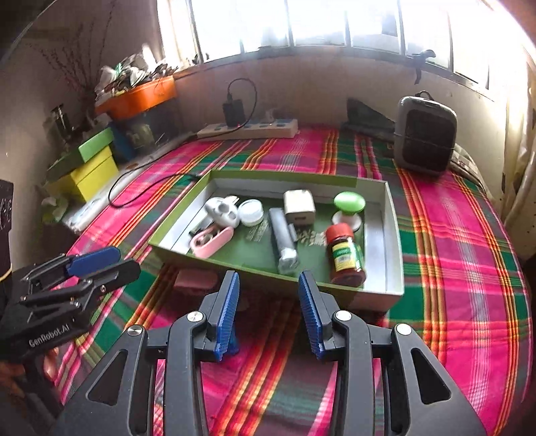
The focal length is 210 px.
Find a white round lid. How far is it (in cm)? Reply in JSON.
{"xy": [250, 212], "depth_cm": 23.3}
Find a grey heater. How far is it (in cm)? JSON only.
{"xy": [425, 134], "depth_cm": 23.7}
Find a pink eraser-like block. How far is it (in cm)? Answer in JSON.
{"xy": [196, 279], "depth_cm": 17.2}
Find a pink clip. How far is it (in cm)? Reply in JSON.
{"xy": [213, 241], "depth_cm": 20.7}
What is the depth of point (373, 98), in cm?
37.8
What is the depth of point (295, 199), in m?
0.23
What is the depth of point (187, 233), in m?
0.24
